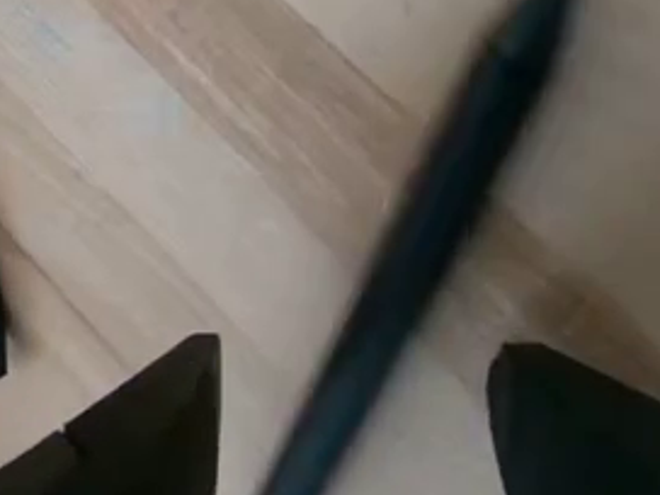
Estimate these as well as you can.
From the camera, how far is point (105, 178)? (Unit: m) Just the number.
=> 0.117
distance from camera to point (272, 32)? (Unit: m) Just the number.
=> 0.099
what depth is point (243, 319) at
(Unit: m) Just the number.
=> 0.116
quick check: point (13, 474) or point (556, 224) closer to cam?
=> point (13, 474)
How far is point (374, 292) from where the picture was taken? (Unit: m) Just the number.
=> 0.104
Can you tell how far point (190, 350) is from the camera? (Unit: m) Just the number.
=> 0.097
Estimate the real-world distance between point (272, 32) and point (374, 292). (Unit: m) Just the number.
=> 0.036
